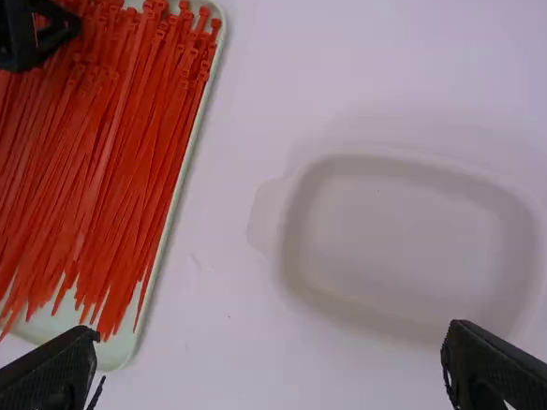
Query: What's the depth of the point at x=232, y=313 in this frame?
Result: approx. 33.6 cm
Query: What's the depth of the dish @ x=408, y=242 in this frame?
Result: approx. 31.1 cm
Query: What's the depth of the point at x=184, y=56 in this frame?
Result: approx. 35.5 cm
